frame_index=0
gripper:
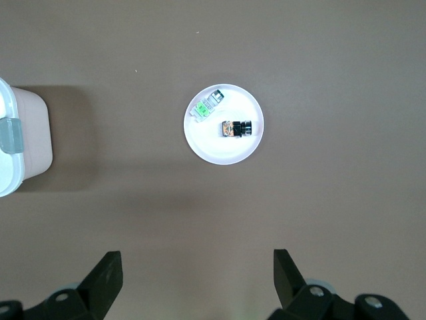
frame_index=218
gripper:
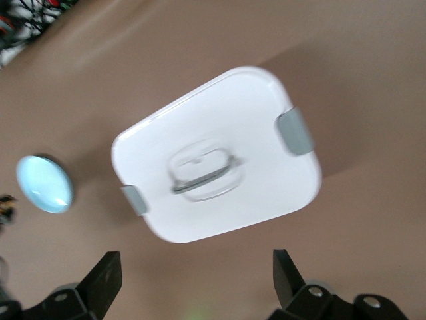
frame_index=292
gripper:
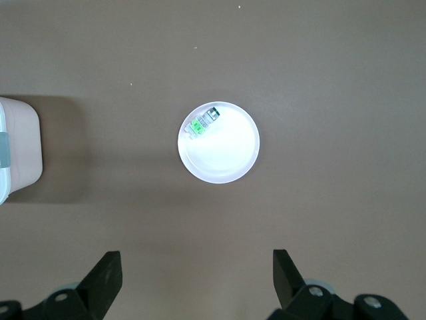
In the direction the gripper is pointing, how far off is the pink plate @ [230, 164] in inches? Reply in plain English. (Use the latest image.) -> That'd be 17.3 in.
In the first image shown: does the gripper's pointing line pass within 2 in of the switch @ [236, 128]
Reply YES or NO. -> NO
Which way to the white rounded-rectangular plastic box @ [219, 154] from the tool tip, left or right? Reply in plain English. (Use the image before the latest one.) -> Looks like right.
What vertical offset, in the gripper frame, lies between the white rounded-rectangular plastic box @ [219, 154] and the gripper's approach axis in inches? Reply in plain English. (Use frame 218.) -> Moving 1.6 in up aligns it.
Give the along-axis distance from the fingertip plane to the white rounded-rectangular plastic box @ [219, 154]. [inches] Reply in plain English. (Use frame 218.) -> 10.0 in more.
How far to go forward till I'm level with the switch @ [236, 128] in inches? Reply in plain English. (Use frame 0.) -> Something like 17.2 in.
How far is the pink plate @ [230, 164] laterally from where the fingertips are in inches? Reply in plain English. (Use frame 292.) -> 2.0 in to the right or so.
